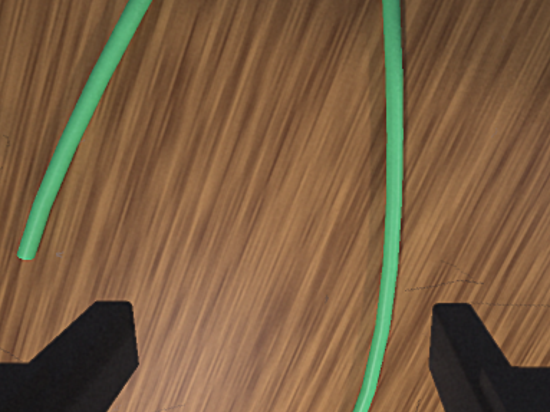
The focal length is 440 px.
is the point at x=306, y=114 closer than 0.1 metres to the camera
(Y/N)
N.
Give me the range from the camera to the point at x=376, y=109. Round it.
About 18 centimetres.
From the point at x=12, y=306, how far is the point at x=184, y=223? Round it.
About 9 centimetres.
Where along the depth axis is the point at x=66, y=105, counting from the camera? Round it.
About 19 centimetres.
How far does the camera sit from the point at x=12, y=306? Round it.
About 22 centimetres.
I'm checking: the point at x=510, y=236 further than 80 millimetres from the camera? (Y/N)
Y.
